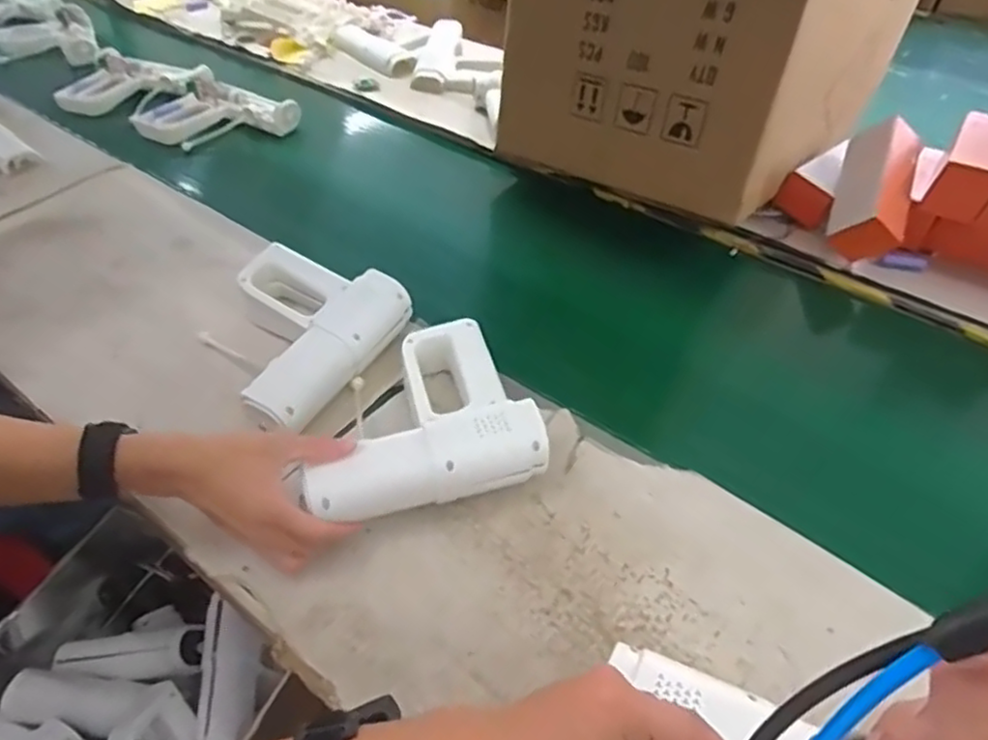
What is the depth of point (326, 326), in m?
0.694
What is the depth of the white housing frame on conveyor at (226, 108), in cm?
117.3
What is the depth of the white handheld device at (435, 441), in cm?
63.2
